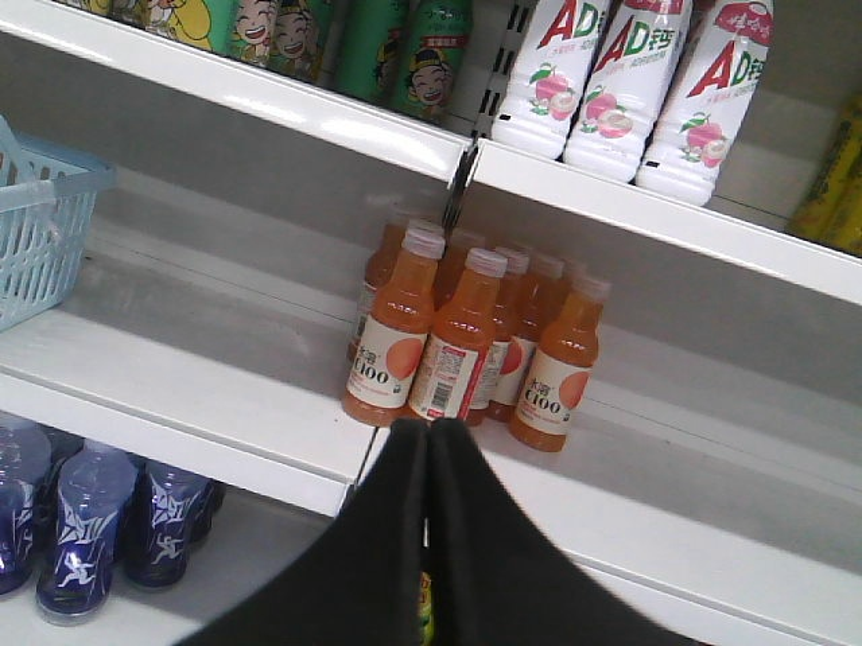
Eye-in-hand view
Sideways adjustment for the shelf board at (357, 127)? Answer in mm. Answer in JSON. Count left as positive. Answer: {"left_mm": 47}
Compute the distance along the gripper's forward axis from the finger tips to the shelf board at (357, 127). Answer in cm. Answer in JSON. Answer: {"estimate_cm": 38.9}
